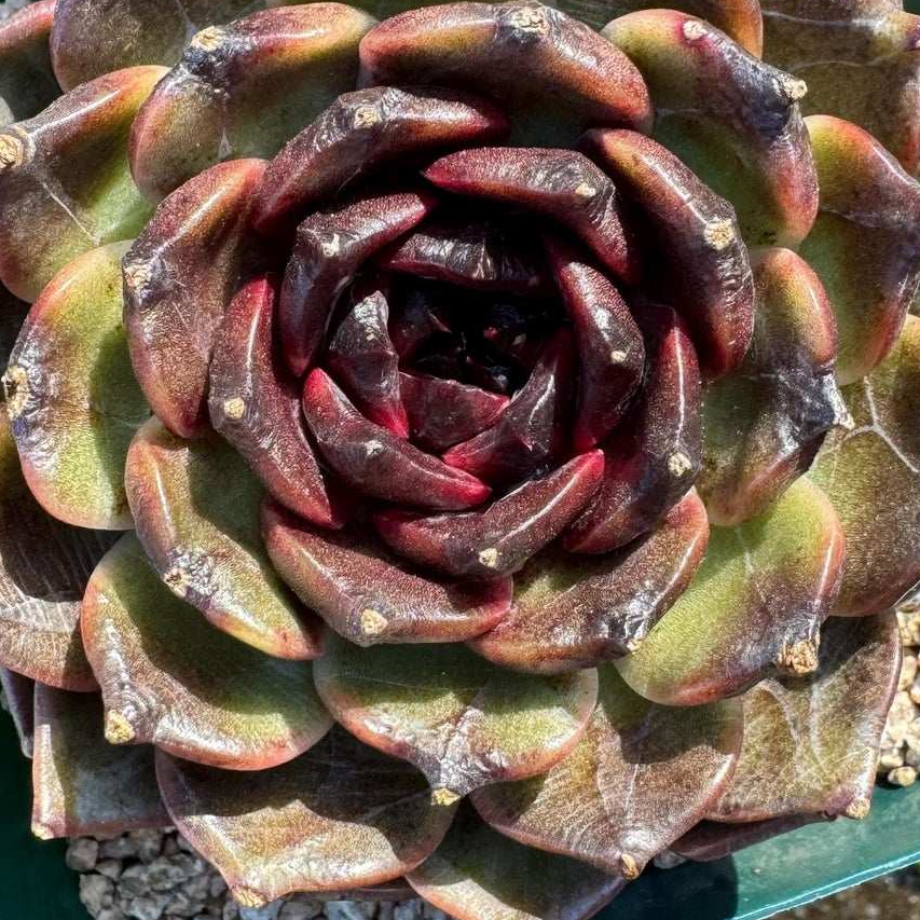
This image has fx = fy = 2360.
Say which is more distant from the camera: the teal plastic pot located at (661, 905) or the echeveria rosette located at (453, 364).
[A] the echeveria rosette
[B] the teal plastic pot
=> B
